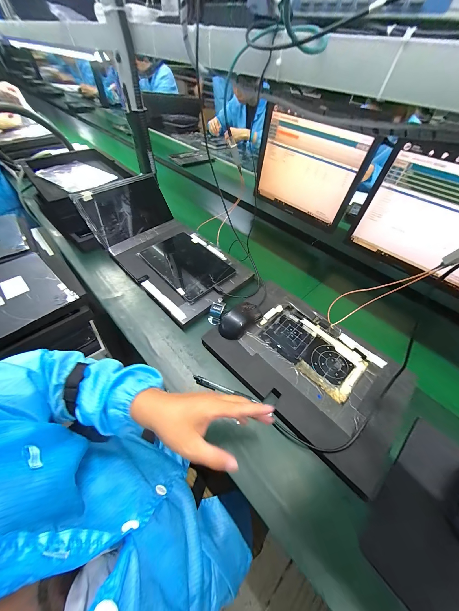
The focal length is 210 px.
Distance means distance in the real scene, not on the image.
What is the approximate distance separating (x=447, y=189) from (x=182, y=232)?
68.6 centimetres

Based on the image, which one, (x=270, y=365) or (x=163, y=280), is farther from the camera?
(x=163, y=280)

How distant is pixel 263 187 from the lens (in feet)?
2.671

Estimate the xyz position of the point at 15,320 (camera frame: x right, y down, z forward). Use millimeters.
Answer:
(-439, 32, 427)

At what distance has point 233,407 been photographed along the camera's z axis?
277mm

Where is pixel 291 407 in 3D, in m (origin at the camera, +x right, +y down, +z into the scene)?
(0.115, 0.190, 0.386)

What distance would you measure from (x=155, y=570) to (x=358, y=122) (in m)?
0.678

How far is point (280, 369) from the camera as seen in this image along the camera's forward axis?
0.427 metres

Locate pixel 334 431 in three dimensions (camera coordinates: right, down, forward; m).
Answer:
(0.183, 0.222, 0.364)

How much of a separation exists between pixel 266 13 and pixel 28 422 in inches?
26.15

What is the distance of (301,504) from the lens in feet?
1.095

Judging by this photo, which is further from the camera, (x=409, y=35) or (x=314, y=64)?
(x=314, y=64)

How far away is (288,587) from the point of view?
0.625m

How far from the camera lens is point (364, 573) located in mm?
290

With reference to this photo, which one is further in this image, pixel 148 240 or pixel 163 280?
pixel 148 240

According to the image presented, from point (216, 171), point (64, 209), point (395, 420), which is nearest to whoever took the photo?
point (395, 420)

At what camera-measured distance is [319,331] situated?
0.488 metres

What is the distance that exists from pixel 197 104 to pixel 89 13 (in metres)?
1.159

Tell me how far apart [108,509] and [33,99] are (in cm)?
255.2

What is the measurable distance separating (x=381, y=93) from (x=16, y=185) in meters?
1.274

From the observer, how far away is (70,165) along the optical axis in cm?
76.2

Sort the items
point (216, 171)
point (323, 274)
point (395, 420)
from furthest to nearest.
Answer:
1. point (216, 171)
2. point (323, 274)
3. point (395, 420)

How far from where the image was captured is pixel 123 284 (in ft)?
1.881
